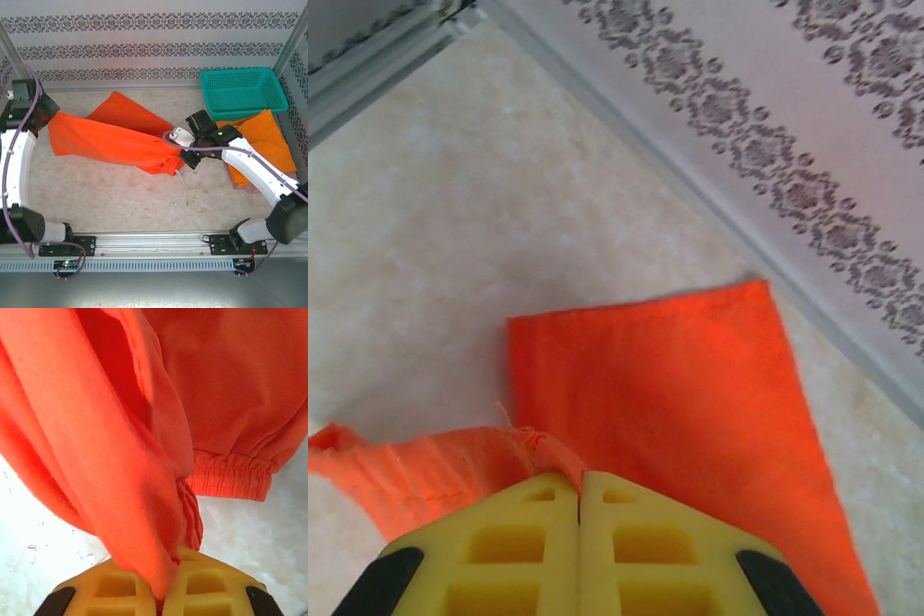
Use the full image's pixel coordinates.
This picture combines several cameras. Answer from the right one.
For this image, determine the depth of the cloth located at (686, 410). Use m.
0.451 metres

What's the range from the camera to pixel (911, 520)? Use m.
0.563 metres

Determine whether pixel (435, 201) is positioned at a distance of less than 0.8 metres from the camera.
yes

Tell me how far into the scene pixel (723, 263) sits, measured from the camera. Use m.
0.531 metres

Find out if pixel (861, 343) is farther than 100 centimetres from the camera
no

